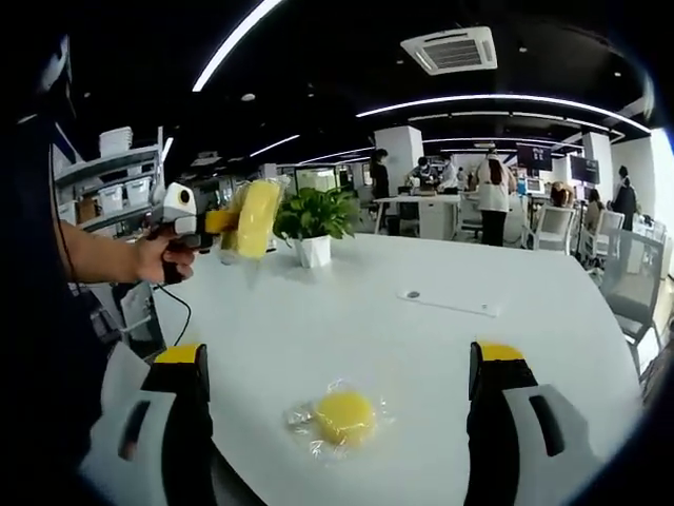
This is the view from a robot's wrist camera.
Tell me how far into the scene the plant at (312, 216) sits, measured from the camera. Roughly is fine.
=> Approximately 817 mm.
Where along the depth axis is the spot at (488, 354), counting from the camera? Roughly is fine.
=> Approximately 79 mm.
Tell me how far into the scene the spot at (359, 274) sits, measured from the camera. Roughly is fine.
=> Approximately 806 mm.
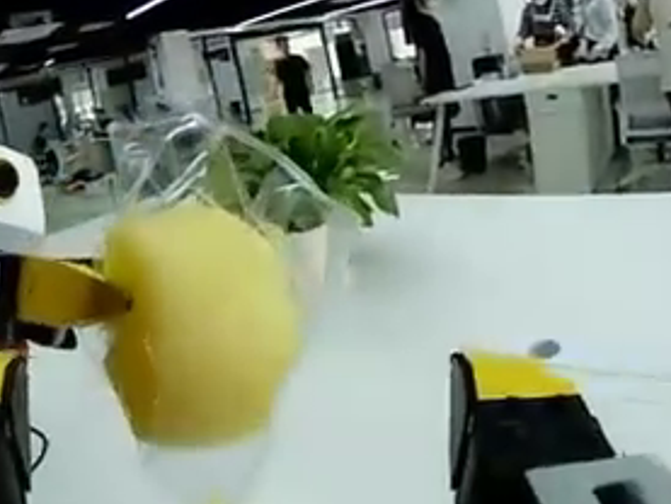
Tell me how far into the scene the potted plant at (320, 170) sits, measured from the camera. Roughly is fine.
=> Approximately 820 mm.
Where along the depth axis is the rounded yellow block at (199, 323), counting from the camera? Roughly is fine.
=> Approximately 137 mm.
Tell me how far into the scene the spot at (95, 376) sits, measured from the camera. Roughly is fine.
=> Approximately 727 mm.
